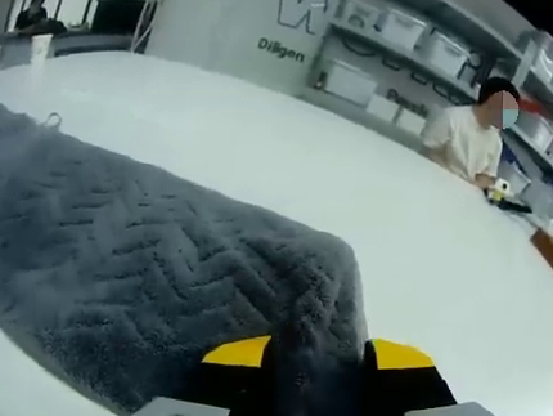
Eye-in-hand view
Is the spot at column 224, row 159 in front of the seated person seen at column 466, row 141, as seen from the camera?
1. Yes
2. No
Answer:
1. Yes
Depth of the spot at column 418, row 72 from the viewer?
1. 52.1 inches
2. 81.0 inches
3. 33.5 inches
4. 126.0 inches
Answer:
2. 81.0 inches
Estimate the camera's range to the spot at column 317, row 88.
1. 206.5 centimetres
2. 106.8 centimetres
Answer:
1. 206.5 centimetres
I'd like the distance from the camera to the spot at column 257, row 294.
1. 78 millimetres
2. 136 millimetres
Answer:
2. 136 millimetres
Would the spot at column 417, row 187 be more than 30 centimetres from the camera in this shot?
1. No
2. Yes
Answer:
2. Yes
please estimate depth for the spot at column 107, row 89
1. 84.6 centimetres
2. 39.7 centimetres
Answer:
2. 39.7 centimetres
